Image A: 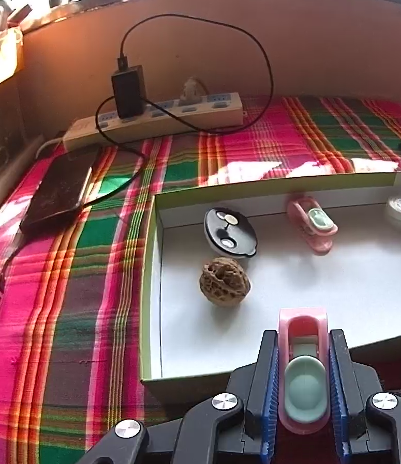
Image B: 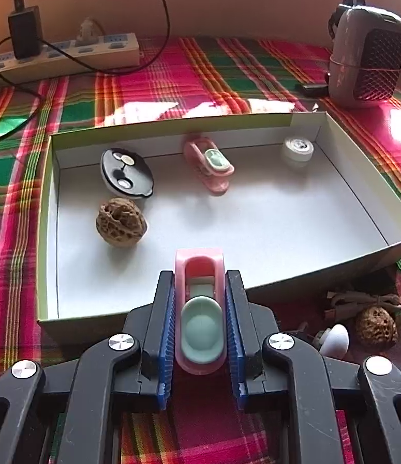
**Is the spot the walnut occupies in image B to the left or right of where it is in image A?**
left

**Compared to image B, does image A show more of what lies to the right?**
no

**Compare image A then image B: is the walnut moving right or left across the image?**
left

